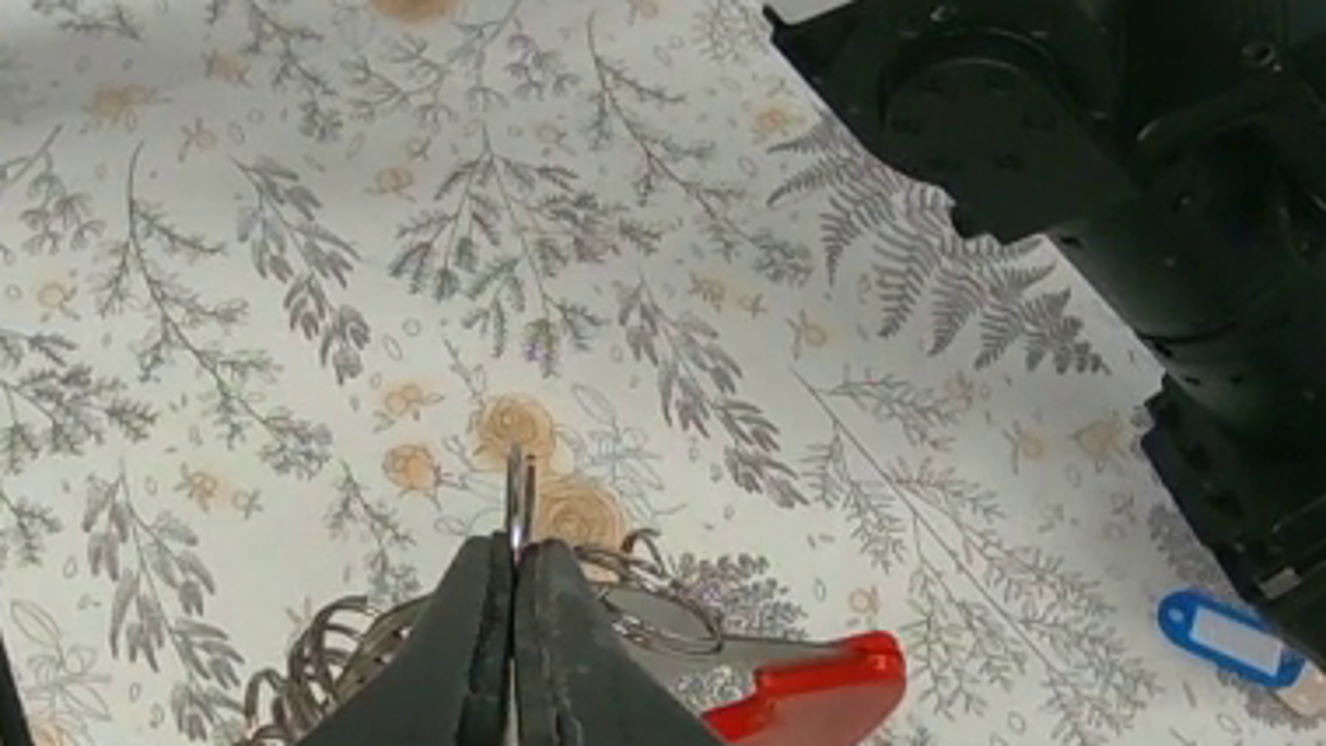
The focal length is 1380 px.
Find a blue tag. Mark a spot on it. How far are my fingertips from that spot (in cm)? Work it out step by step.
Where the fingertips would meet: at (520, 565), depth ~ 14.9 cm
Blue tag: at (1219, 632), depth ~ 46.6 cm
Ahead = object depth - fingertip depth = 46.6 - 14.9 = 31.7 cm
Right of the fingertips ~ 23.8 cm
Down from the fingertips ~ 6.3 cm
Total distance = sqrt(ahead**2 + right**2 + down**2) = sqrt(31.7**2 + 23.8**2 + 6.3**2) = 40.1 cm
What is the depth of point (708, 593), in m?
0.456
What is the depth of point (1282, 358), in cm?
32.9
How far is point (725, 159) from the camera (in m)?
0.558
